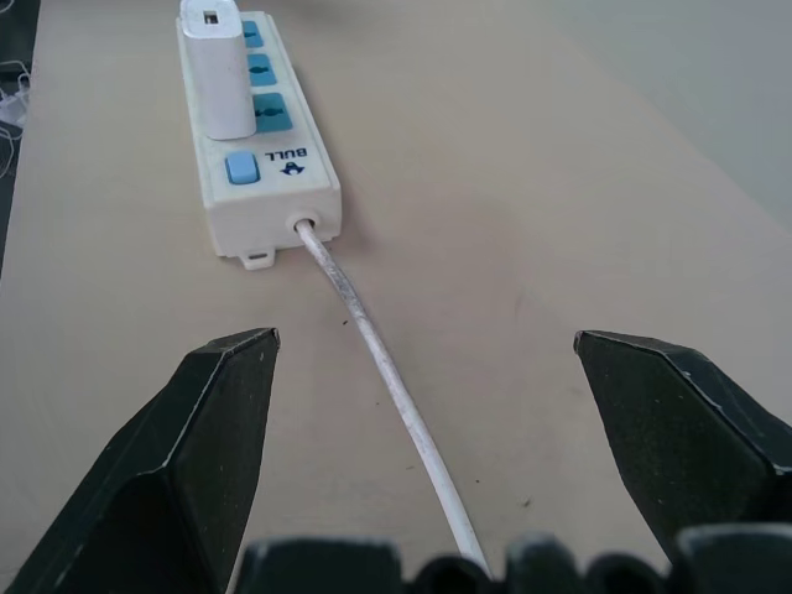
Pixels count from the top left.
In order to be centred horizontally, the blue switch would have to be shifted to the right.
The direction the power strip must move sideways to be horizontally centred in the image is right.
